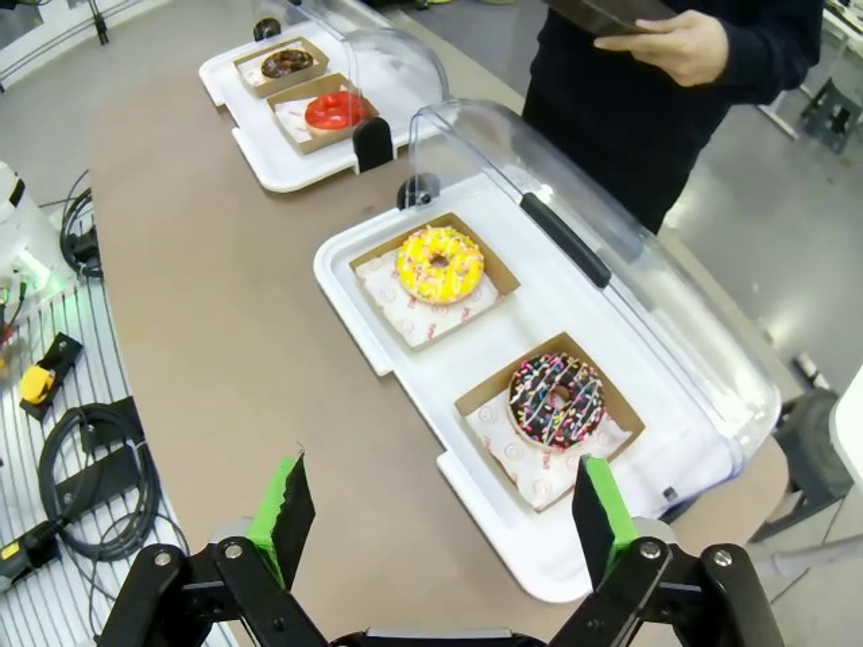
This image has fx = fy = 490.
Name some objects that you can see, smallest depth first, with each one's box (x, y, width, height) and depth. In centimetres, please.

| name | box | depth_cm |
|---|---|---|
| clear plastic cover | [406, 101, 375, 403] | 28.5 |
| chocolate donut | [510, 353, 94, 97] | 44.4 |
| brown cardboard tray | [456, 333, 189, 128] | 45.5 |
| white tray | [314, 175, 418, 428] | 46.2 |
| yellow donut | [396, 226, 88, 79] | 52.6 |
| brown cardboard tray | [349, 212, 171, 130] | 52.7 |
| clear plastic cover | [252, 0, 197, 140] | 56.8 |
| yellow emergency stop button | [22, 365, 32, 39] | 58.6 |
| white tray | [200, 22, 225, 171] | 64.2 |
| red donut | [305, 90, 64, 41] | 65.8 |
| brown cardboard tray | [267, 73, 112, 81] | 70.8 |
| chocolate donut | [262, 49, 51, 29] | 73.5 |
| brown cardboard tray | [233, 36, 96, 62] | 74.0 |
| black stool | [752, 388, 102, 154] | 93.0 |

